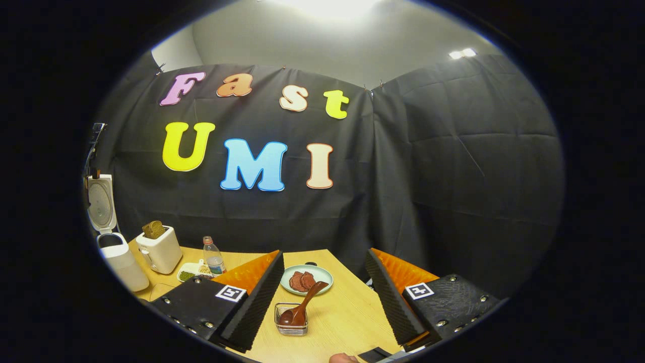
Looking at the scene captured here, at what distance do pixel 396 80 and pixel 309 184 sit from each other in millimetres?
1198

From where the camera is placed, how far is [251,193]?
30.45 inches

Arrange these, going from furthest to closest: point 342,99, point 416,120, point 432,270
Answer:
point 342,99 → point 416,120 → point 432,270

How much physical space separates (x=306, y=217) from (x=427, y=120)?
3.169ft

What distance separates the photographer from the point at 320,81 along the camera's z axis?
1013 millimetres

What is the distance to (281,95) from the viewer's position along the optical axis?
34.07 inches

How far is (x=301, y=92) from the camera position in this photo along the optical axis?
926mm

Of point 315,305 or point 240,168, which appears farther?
point 240,168

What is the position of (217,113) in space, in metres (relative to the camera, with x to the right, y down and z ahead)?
(-0.588, -0.447, 0.681)

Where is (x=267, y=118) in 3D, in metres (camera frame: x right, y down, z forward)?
(-0.318, -0.431, 0.826)

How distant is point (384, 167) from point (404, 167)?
0.417 feet

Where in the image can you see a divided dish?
(194,272)

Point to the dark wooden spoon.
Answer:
(302, 307)

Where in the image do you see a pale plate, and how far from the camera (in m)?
[322,275], 0.513 m

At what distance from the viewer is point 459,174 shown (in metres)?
0.57

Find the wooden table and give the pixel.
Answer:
(342, 312)

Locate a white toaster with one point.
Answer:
[160,248]

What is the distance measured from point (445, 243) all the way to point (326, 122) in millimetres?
1067

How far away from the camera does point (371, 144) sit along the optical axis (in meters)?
1.06

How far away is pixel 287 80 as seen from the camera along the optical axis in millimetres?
887

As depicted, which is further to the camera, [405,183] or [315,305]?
[405,183]

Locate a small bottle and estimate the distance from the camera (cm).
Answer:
[214,257], 35.9 cm

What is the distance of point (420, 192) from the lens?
0.76 meters
